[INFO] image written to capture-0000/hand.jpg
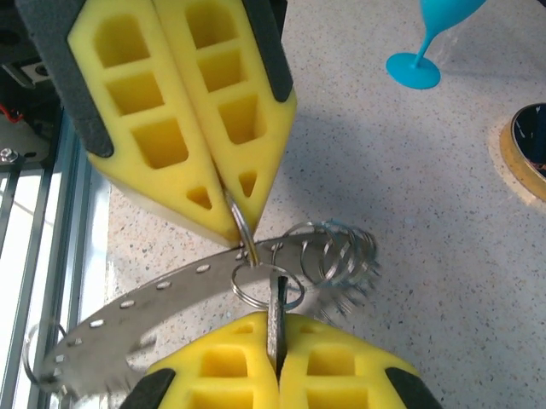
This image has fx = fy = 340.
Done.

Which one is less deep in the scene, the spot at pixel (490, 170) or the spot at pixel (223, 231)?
spot at pixel (223, 231)
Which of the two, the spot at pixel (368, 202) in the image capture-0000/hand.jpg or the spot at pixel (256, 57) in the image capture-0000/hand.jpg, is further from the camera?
spot at pixel (368, 202) in the image capture-0000/hand.jpg
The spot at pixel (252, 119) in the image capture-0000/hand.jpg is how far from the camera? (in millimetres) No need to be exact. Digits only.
86
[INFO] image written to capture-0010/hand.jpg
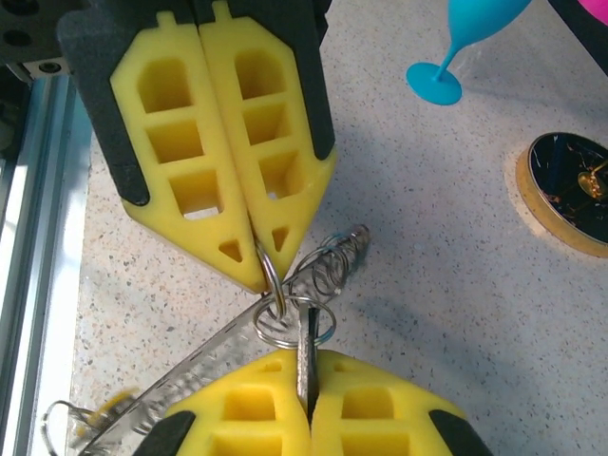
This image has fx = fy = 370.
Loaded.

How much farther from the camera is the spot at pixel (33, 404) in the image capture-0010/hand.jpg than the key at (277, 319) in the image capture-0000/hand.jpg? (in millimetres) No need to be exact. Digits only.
158
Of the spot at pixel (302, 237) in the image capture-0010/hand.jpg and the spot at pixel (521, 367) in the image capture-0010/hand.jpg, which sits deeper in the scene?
spot at pixel (521, 367) in the image capture-0010/hand.jpg
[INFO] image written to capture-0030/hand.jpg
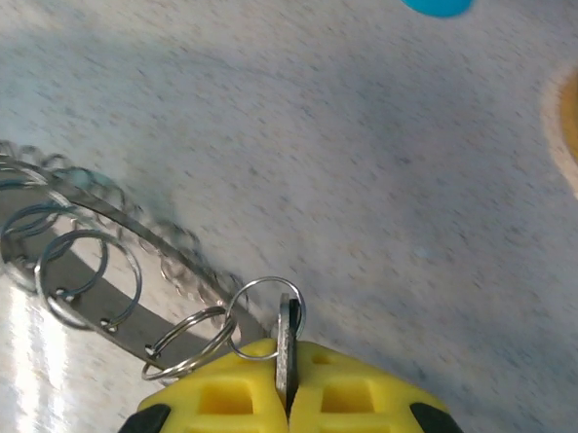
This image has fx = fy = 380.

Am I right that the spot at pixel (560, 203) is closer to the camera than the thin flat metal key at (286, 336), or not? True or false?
False.
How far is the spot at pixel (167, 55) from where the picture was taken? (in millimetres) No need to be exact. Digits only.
266
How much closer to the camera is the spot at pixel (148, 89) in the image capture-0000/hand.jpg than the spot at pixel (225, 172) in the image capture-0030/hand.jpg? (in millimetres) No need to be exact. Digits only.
165
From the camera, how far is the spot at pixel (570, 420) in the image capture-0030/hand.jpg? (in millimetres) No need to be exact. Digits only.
216
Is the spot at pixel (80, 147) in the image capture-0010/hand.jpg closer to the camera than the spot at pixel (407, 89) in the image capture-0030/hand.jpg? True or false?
False.
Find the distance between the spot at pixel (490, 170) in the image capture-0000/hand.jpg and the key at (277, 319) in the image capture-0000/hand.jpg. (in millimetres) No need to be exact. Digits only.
387
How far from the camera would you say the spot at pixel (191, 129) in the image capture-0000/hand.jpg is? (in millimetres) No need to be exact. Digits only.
77
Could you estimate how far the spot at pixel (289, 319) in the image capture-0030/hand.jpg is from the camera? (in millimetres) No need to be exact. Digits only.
76
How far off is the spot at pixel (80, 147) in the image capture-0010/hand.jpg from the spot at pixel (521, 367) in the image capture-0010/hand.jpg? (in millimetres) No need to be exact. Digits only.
425
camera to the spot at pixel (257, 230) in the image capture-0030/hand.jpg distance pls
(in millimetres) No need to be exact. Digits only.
230
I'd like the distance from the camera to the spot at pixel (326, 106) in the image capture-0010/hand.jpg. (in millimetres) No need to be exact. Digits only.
92
